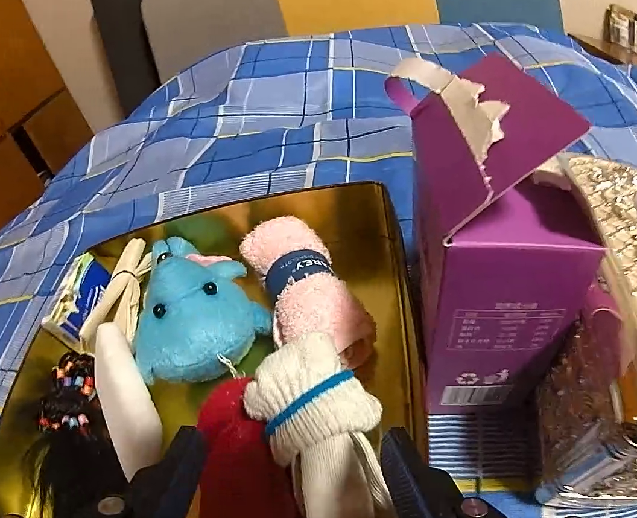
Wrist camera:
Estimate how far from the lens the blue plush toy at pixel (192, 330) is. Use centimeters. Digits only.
18.5
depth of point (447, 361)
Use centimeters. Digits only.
14.0
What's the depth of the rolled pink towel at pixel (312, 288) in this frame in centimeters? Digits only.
20.6
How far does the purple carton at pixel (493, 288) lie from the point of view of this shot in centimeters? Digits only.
11.0
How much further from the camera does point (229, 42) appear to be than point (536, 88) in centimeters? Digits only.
74.6
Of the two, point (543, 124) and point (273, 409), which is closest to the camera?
point (543, 124)
